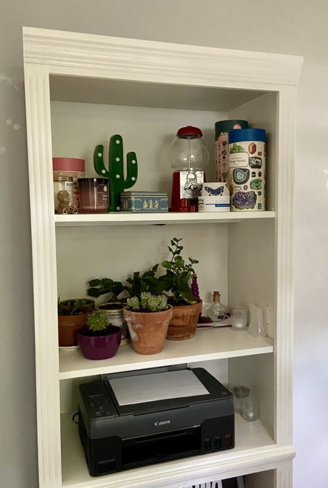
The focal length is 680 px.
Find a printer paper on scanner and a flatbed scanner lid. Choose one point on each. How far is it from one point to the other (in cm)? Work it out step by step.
Printer paper on scanner: pixel (157, 387), depth ≈ 202.0 cm
Flatbed scanner lid: pixel (163, 391), depth ≈ 199.1 cm
Offset across the image ≈ 1.9 cm
Depth offset = 202.0 − 199.1 = 2.9 cm
Total distance = √(offset across the image² + depth offset²) = √(1.9² + 2.9²) = 3.5 cm
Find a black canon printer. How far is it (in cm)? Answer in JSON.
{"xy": [153, 418], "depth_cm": 188.6}
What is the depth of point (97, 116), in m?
2.114
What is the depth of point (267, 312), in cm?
202.6
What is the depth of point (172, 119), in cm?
219.3
